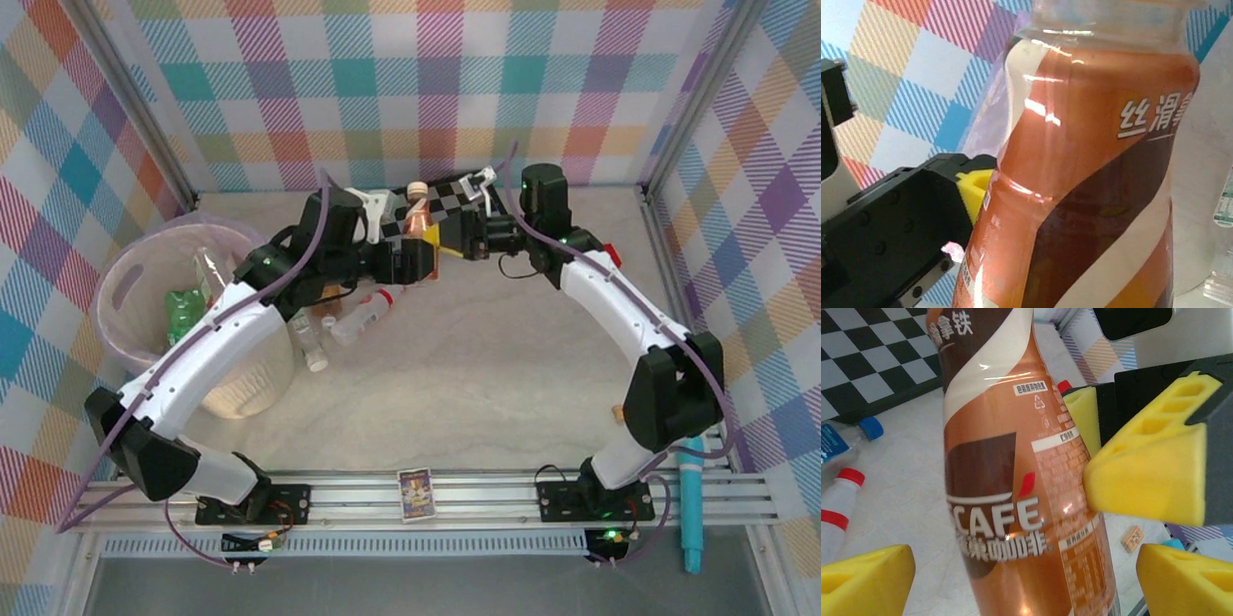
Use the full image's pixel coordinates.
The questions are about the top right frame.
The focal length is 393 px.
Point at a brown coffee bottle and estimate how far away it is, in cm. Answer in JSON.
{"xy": [1076, 232], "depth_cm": 7.0}
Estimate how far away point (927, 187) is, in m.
0.18
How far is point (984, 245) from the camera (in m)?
0.08
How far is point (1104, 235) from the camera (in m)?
0.07
